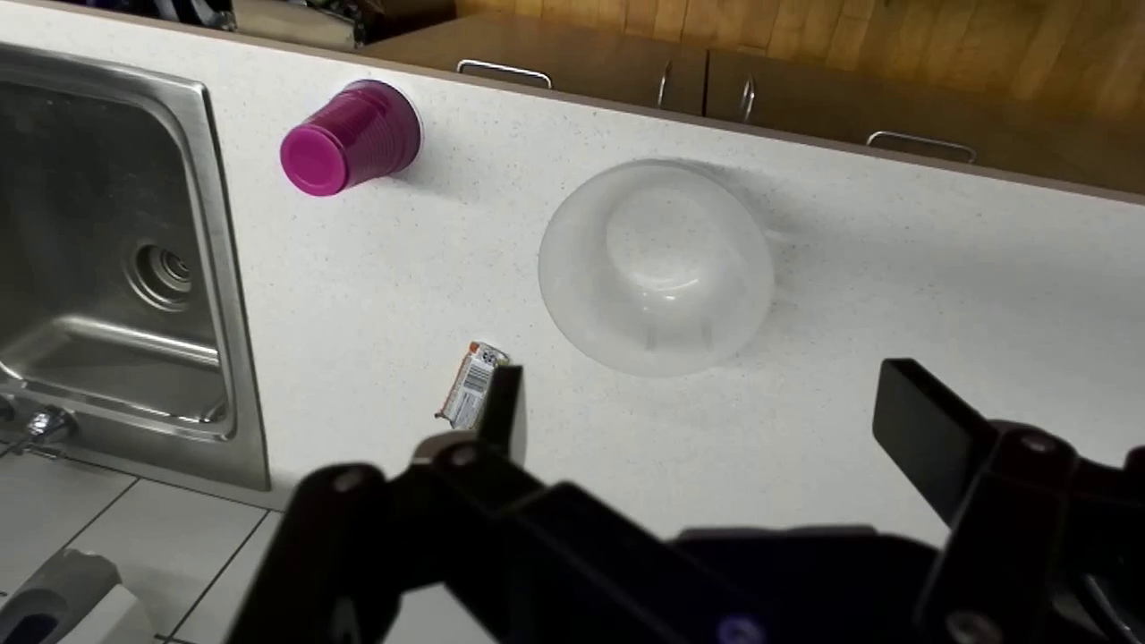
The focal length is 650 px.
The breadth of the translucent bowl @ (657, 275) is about 194mm.
